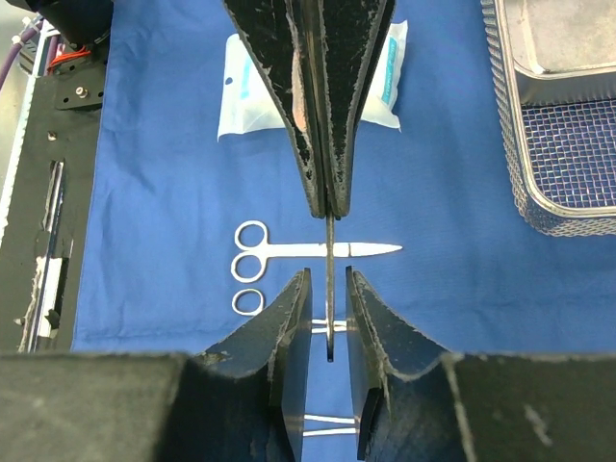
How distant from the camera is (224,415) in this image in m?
0.04

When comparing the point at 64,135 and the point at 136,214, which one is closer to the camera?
the point at 136,214

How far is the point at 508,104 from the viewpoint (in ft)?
0.86

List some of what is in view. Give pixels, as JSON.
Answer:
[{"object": "slim steel instrument", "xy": [329, 231]}]

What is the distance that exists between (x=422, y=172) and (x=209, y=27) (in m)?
0.27

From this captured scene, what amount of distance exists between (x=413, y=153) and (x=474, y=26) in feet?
0.44

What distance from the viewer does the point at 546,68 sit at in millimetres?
322

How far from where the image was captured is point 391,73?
0.33 m

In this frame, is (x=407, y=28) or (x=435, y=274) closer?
(x=435, y=274)

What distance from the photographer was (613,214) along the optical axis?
22.5cm

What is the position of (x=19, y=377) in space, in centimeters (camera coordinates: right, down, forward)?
(-2.3, 1.2, 3.4)

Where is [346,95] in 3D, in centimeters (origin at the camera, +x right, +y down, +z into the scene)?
(1.0, -3.5, 10.8)

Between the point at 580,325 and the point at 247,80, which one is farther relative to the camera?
the point at 247,80

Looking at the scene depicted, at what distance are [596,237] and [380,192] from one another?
0.16m

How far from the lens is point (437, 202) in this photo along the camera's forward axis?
1.042 ft

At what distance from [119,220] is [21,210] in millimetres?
113

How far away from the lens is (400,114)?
0.35 m

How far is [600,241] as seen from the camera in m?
0.28
